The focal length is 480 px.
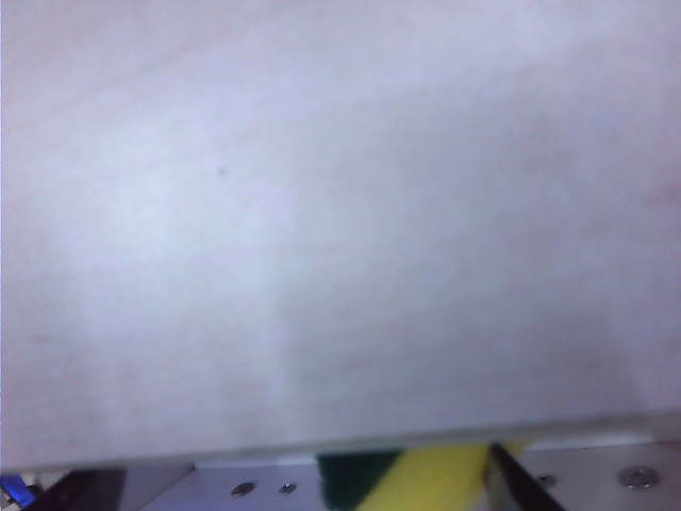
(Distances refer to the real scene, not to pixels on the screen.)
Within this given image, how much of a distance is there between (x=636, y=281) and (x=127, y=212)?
5.6 centimetres

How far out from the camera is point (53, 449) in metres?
0.082

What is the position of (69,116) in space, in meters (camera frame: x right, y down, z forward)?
(-0.037, -0.018, 0.064)

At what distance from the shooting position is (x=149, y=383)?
0.066m

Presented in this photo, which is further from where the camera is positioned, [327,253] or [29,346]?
[29,346]

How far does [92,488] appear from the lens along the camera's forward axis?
0.081 m

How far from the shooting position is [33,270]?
7.5 centimetres

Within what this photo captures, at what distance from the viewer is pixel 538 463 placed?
0.574 feet

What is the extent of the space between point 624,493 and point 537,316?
15.0 centimetres

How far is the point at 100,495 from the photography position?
0.268ft

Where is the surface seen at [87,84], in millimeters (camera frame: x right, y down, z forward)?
(-33, -21, 61)

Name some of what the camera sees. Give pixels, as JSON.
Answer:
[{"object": "sponge", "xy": [410, 480]}]

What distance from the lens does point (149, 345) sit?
65mm

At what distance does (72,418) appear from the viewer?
0.255 feet

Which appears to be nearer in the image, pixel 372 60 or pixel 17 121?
pixel 372 60

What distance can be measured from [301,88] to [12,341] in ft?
0.234

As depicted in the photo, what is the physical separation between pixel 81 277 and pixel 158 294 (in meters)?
0.016
